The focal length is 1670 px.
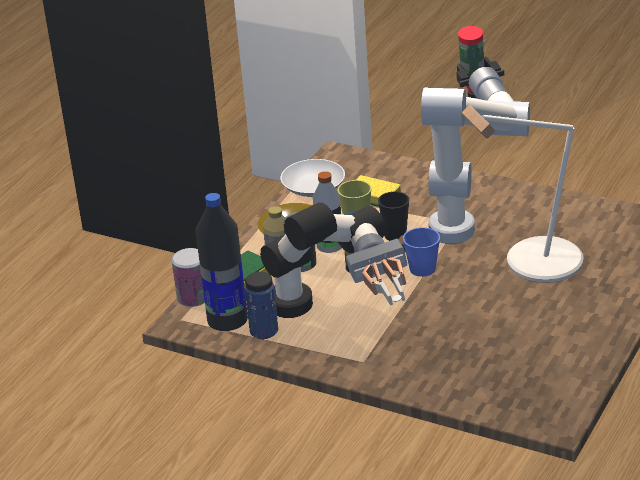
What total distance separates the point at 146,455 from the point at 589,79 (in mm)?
2376

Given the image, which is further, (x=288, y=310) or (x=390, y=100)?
(x=390, y=100)

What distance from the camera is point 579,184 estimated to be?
534.6cm

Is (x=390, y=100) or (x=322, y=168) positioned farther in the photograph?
(x=390, y=100)

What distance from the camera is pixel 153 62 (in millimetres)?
4792

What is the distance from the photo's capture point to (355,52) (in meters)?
5.057

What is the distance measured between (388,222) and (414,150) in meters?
1.861

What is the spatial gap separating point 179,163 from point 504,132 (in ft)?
4.575

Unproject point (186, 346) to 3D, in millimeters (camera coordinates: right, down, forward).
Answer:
(-282, 225, 3520)

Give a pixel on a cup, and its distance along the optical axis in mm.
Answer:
[394, 213], 3736 mm

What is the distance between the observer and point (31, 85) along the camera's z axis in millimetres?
6167

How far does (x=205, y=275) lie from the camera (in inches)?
137.19

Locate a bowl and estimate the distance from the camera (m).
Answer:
(307, 175), 4.040 m

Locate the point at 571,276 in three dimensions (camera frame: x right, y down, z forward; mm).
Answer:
(547, 79, 3624)

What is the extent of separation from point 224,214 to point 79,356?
147.7cm

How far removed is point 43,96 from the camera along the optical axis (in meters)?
6.089

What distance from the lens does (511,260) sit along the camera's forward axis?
12.031 ft

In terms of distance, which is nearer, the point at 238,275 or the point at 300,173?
the point at 238,275

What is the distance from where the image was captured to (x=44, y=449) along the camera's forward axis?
4.434 m
